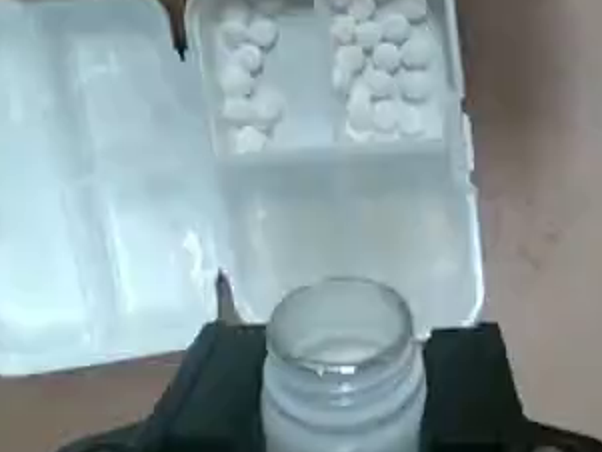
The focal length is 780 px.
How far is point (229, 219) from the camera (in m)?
0.224
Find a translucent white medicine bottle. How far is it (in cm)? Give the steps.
Position in the image: (339, 451)
Edges: (265, 437), (419, 433)
Apparent span = sqrt((419 - 265)^2 + (437 - 433)^2) = 154 px
Actual span: about 2.4 cm
Distance = focal length * actual span / apparent span = 780 * 2.4 / 154 = 12.2 cm
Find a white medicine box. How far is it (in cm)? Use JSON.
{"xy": [197, 155], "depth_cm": 22.1}
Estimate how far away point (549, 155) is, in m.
0.230
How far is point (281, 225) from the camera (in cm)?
22.2
